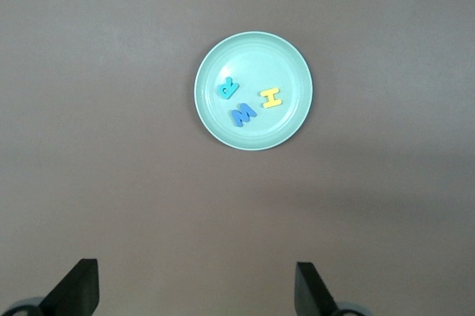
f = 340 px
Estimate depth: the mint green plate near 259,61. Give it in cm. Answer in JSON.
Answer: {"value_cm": 57.5}
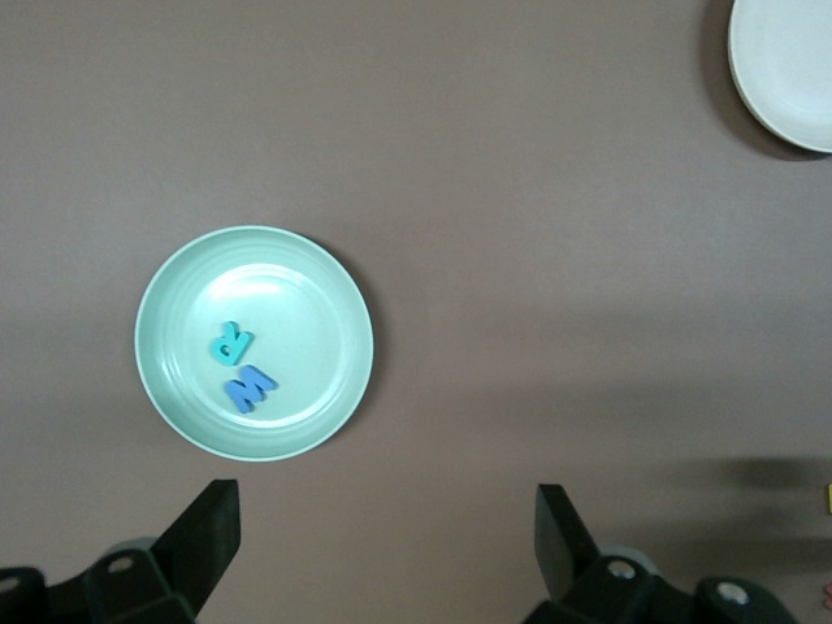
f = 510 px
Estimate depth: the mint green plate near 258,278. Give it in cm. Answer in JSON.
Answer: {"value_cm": 43.6}
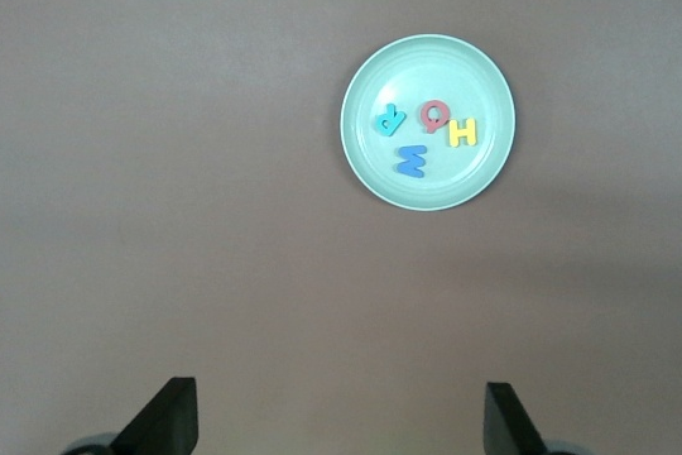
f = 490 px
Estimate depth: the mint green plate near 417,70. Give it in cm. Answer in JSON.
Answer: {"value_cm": 56.7}
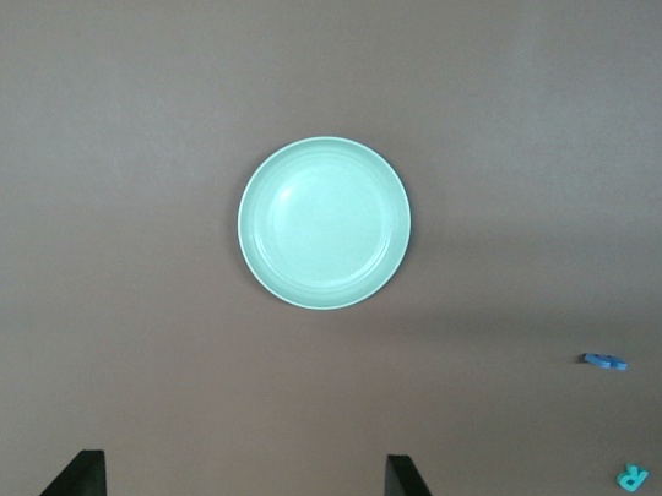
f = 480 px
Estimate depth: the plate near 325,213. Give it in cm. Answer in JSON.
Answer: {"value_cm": 56.9}
